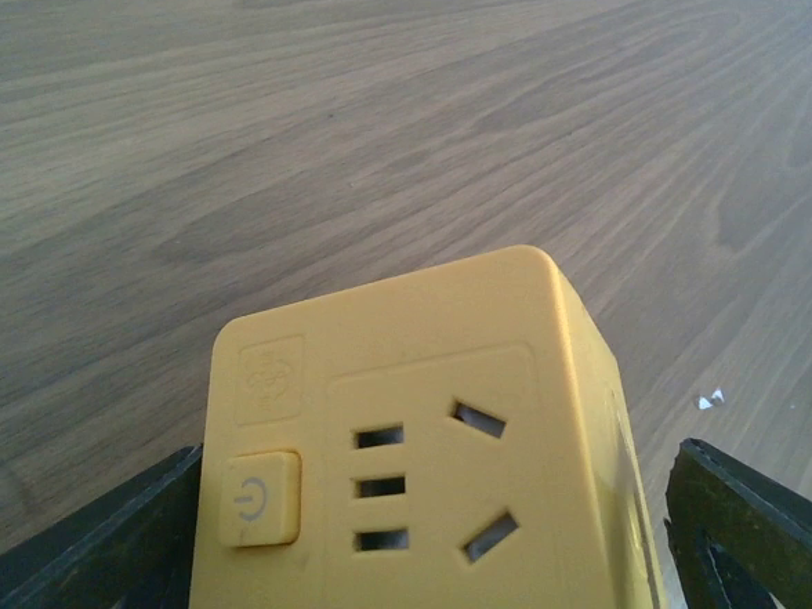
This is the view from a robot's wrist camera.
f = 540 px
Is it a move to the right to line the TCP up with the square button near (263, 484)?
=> Nope.
